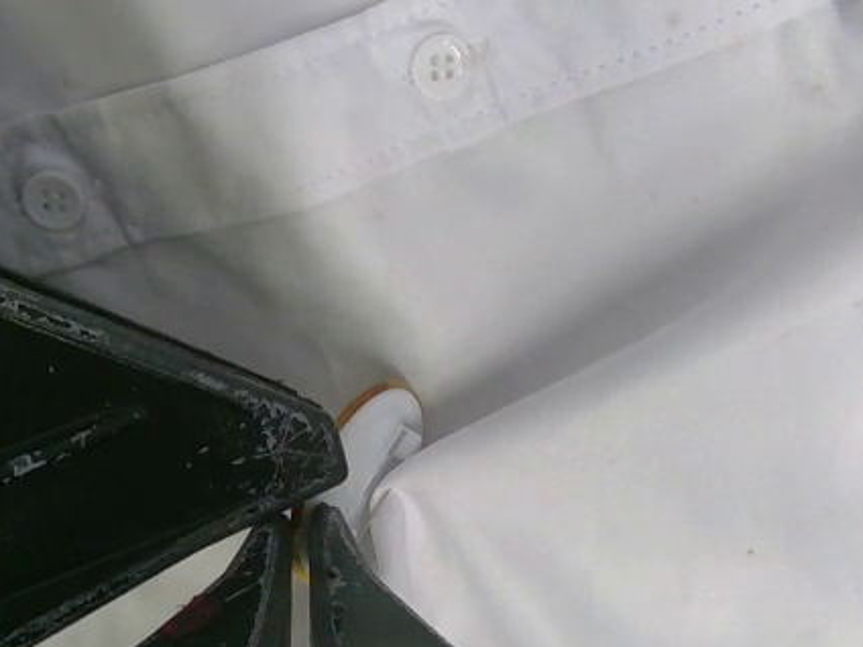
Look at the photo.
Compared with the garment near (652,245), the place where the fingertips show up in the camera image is lower.
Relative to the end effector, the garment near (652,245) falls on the right.
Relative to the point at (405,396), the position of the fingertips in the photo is lower.
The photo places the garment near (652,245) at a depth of 15.5 cm.
